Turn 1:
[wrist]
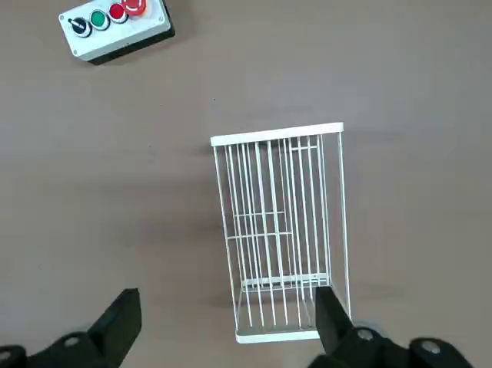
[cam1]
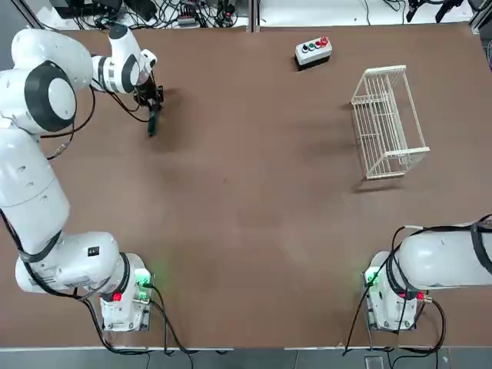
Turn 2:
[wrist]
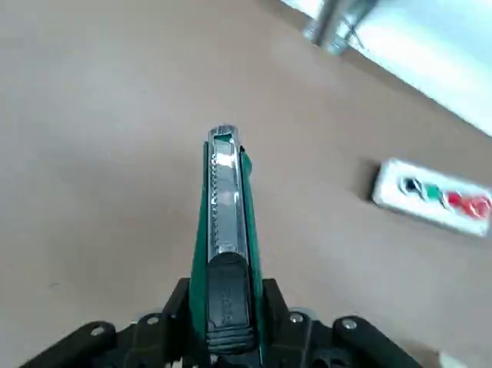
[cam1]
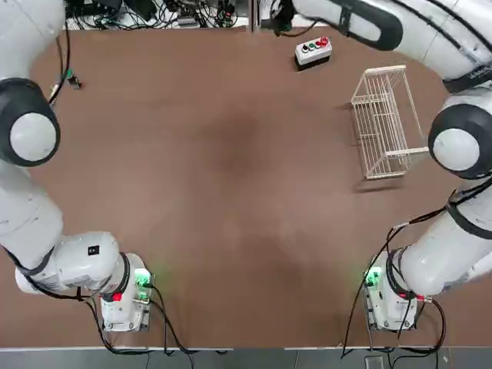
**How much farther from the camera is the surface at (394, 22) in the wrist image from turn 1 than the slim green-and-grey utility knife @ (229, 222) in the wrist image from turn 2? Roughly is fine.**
0.36 m

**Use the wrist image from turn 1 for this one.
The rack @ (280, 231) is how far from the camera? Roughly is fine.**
0.60 m

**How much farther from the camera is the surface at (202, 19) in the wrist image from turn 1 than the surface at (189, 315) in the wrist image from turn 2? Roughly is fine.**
0.41 m

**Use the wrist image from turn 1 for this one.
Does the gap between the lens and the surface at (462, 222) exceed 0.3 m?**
yes

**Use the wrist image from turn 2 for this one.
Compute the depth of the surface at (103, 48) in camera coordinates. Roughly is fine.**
0.58 m

